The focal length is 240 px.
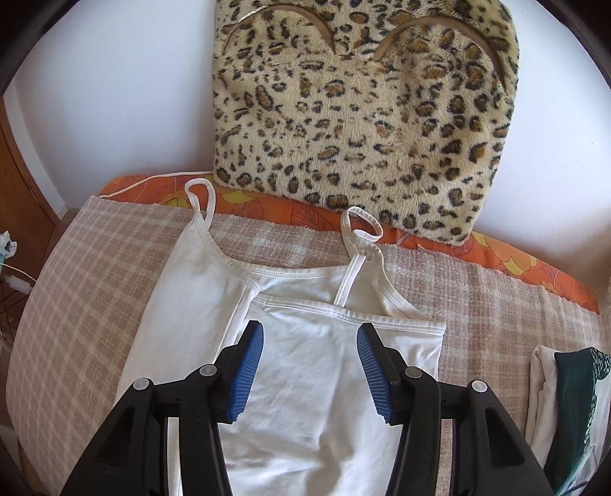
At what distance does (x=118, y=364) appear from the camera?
157mm

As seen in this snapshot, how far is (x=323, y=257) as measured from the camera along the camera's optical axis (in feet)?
0.782

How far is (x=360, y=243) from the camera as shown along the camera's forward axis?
0.227 metres

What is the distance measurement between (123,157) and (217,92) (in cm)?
42.9

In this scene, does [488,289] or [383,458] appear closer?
[383,458]

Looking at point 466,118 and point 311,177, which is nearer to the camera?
point 466,118

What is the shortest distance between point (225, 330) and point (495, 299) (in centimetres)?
28.0

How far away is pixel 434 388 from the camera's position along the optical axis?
2.46 inches

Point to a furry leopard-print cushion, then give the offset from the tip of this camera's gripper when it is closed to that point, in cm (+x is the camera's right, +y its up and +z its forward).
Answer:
(363, 126), offset (5.8, 18.2, 8.7)

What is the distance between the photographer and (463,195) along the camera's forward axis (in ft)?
0.706

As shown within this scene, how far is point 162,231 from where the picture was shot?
26.2 cm

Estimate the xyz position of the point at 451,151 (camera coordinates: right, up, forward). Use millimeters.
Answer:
(150, 117, 192)

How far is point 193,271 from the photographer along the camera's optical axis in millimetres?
206

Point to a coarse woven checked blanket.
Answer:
(76, 290)

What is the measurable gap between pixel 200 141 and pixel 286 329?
14.99 inches

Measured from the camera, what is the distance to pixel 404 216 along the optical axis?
9.74 inches

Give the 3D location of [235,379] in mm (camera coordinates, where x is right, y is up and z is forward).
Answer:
(-25, -40, 71)

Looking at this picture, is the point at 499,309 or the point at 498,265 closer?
the point at 499,309

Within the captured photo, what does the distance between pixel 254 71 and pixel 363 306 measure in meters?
0.285
